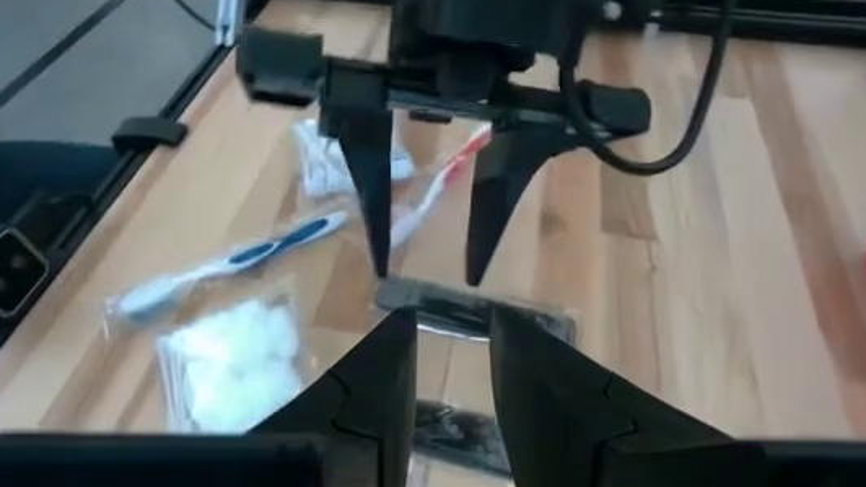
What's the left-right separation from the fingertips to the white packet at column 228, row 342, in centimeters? left 10.9 cm
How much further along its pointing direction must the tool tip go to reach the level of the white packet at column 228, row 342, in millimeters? 160 mm
